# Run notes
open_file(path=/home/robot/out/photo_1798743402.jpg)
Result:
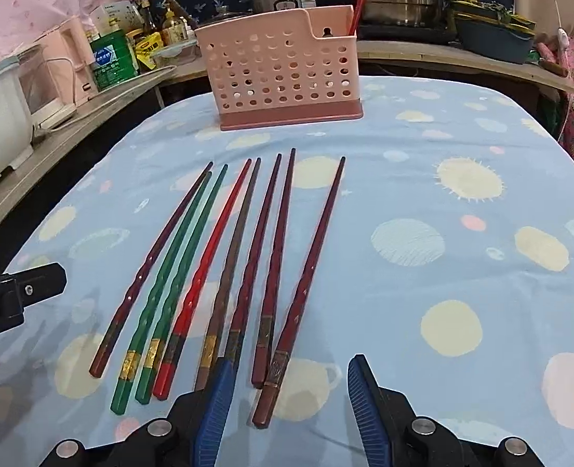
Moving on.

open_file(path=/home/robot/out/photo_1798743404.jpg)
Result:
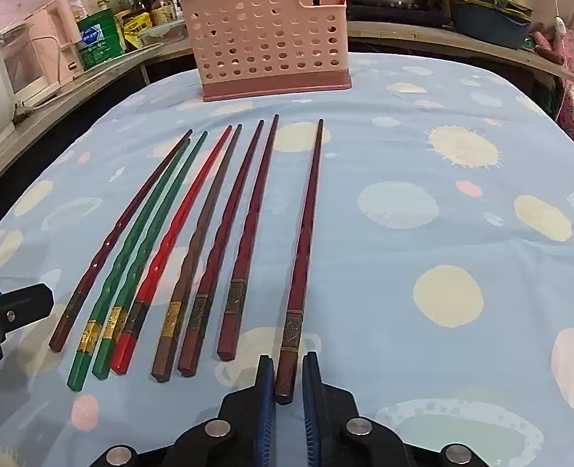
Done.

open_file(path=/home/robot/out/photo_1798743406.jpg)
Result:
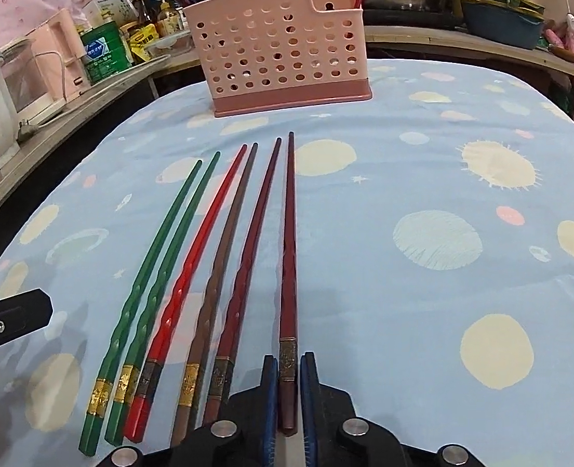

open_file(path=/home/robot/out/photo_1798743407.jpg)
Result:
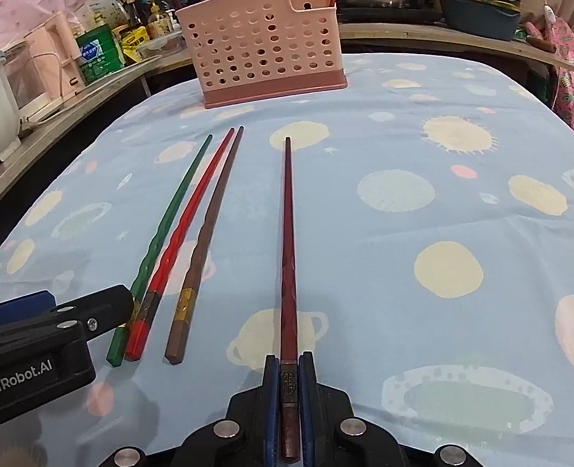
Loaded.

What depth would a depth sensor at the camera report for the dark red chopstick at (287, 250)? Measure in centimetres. 17 centimeters
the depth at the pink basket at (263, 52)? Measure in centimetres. 35 centimeters
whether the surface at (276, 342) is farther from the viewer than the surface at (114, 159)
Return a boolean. False
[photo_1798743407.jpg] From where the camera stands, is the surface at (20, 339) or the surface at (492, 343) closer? The surface at (20, 339)
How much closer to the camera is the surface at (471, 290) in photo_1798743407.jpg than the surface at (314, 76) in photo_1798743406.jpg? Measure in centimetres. 19 centimeters
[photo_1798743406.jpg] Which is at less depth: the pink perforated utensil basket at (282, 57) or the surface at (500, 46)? The pink perforated utensil basket at (282, 57)
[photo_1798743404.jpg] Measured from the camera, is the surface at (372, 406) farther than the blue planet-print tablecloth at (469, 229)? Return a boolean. False
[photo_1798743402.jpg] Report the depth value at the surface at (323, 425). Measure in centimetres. 13 centimeters
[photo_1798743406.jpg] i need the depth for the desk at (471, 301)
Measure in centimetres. 13 centimeters
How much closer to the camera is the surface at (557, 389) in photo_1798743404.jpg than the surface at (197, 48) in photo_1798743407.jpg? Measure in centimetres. 25 centimeters
